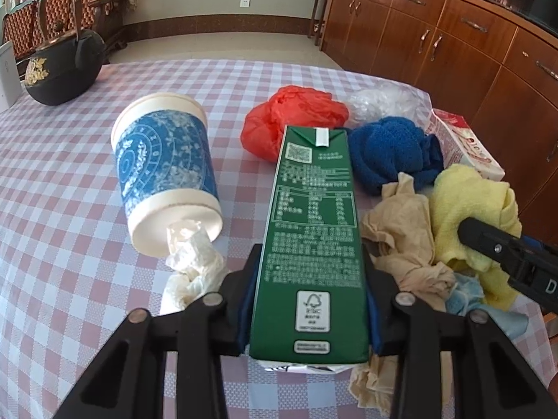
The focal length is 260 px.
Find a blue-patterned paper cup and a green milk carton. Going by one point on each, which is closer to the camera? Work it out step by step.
Blue-patterned paper cup: at (159, 133), depth ≈ 12.2 cm
Green milk carton: at (308, 319), depth ≈ 7.4 cm
Compare the depths: 7.4 < 12.2
Closer to the camera: green milk carton
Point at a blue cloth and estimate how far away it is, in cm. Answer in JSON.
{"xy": [387, 147], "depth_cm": 18.9}
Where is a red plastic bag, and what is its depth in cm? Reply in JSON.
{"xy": [294, 105], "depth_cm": 18.5}
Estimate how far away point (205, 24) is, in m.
1.939
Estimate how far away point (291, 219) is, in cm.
10.2
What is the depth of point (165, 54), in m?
1.530
